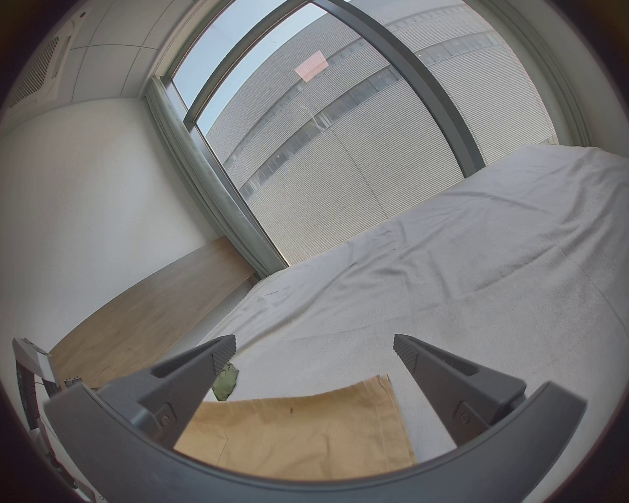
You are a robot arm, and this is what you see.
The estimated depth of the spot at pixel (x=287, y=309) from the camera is 0.55 m.
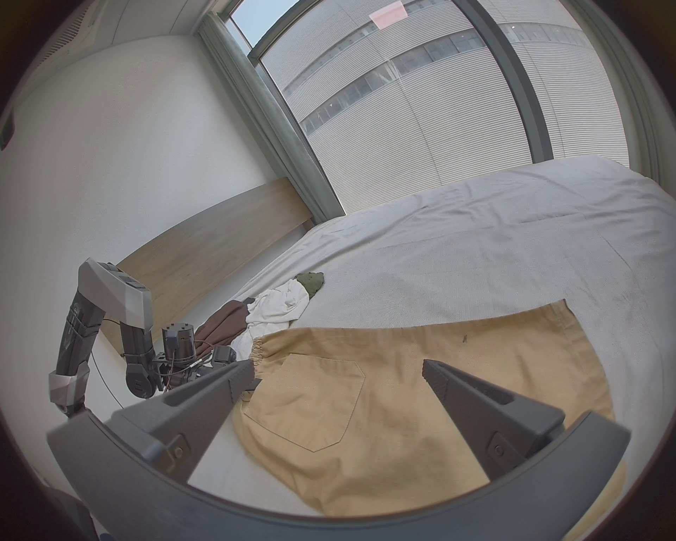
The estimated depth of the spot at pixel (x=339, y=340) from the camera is 0.25 m.
